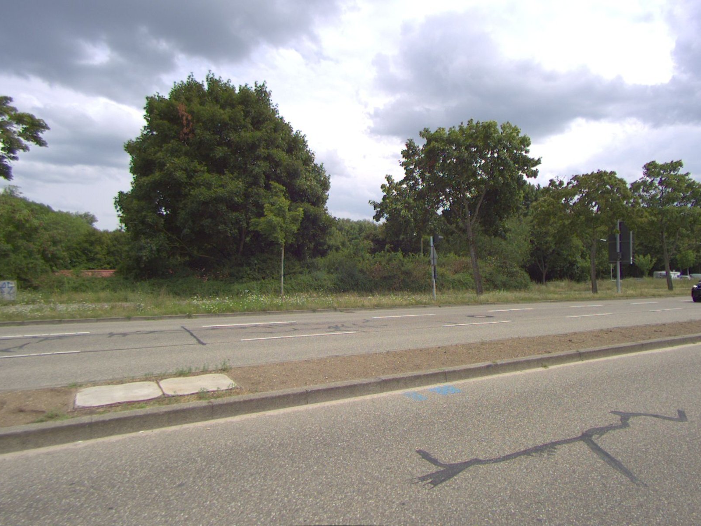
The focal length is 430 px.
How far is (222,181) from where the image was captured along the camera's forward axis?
72.1 ft

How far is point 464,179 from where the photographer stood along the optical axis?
29.1 metres

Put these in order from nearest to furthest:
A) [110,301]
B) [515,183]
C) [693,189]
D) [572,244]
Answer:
[110,301], [515,183], [693,189], [572,244]

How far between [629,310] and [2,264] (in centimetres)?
2730

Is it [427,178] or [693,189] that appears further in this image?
[693,189]

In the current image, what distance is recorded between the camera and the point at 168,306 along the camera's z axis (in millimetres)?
16069

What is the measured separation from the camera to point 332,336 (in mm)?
9372

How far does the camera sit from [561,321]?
12.4 m

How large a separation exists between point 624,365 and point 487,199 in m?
20.8

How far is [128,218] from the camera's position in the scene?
2203 cm

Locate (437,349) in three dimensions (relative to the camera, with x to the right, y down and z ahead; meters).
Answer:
(1.36, 1.29, 6.74)

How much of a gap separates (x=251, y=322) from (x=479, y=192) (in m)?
17.9

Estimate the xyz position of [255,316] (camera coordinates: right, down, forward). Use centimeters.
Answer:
(-327, 175, 1469)

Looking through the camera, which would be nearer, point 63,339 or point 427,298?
point 63,339

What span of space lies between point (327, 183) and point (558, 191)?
16.7 m

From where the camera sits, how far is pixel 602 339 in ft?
26.8

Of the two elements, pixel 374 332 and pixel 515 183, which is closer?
pixel 374 332

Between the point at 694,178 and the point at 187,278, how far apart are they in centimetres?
4116

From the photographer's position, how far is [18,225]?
2186 centimetres

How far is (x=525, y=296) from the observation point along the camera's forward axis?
25.8m

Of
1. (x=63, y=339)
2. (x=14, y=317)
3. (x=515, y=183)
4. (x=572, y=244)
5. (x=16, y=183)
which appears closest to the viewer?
(x=63, y=339)

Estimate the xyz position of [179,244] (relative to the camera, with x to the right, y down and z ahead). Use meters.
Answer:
(-11.64, -1.17, 29.08)

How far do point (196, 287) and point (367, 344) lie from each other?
54.7 feet
